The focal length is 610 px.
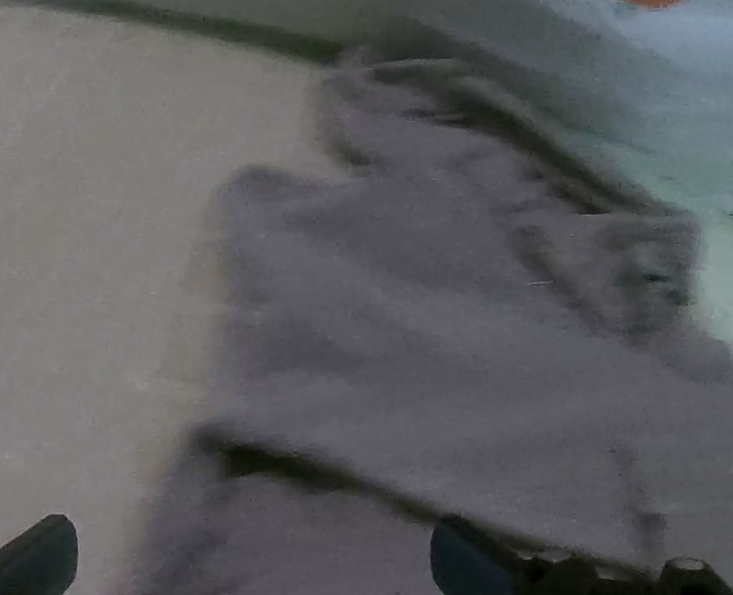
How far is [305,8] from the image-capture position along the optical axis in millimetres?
399

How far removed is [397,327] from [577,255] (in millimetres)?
118

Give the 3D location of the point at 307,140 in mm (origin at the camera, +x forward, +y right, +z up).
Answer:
(363, -33, 96)

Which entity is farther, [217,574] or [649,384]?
[649,384]

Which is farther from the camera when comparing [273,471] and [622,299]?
[622,299]

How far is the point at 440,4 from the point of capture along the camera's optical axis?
15.37 inches

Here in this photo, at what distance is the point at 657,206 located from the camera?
396mm

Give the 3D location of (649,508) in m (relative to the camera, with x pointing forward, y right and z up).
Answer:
(0.243, 0.130, -0.089)

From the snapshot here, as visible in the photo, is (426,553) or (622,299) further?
(622,299)

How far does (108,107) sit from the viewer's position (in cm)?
34.1

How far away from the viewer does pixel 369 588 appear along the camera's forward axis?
20.1 cm

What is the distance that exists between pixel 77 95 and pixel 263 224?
0.170 metres

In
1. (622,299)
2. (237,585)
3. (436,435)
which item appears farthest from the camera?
(622,299)

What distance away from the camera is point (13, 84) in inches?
13.16

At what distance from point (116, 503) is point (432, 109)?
31.1cm

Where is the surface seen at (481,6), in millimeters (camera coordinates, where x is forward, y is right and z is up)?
(388, 86, 201)

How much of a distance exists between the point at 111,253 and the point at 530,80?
0.324 metres

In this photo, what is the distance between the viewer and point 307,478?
0.721 ft

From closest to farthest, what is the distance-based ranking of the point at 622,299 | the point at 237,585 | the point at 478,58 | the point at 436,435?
1. the point at 237,585
2. the point at 436,435
3. the point at 622,299
4. the point at 478,58

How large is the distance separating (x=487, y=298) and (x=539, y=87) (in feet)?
0.718

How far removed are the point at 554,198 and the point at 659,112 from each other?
0.179 meters

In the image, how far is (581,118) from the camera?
44.1cm

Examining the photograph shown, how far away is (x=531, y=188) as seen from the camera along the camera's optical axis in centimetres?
35.1
